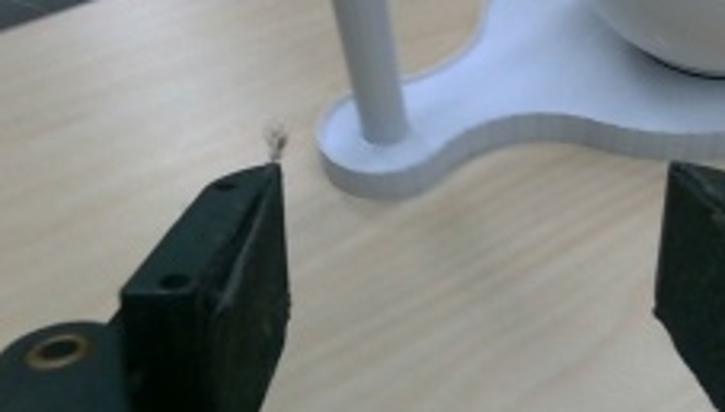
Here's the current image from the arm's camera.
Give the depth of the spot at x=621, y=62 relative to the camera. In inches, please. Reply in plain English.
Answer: The distance between the camera and the spot at x=621, y=62 comes out to 11.2 in.
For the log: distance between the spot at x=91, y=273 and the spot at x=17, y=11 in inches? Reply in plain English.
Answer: The spot at x=91, y=273 and the spot at x=17, y=11 sit about 55.9 in from each other.
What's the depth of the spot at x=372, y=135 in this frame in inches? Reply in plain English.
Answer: Relative to the camera, the spot at x=372, y=135 sits at a depth of 10.8 in.
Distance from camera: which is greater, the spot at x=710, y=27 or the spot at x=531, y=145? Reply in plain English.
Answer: Measured from the camera, the farther of the spot at x=710, y=27 and the spot at x=531, y=145 is the spot at x=531, y=145.
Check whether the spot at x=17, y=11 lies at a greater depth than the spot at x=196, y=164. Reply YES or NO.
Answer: YES
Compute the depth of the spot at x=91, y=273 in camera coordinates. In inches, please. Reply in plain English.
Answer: Looking through the camera, the spot at x=91, y=273 is about 10.7 in away.
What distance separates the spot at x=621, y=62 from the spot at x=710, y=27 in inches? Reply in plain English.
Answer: A straight line from the spot at x=621, y=62 to the spot at x=710, y=27 would be 2.3 in long.
